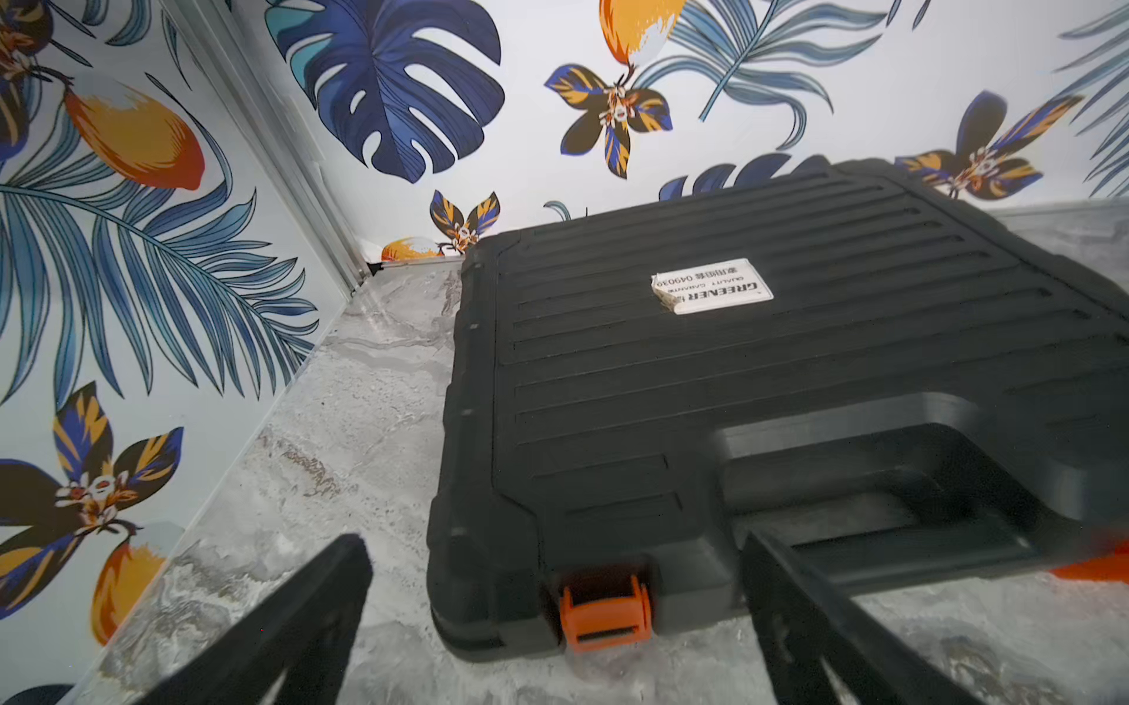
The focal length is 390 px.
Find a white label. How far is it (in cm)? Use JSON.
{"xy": [707, 287], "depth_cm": 24.7}
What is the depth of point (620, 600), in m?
0.148
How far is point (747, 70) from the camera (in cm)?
34.9
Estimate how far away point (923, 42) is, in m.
0.320
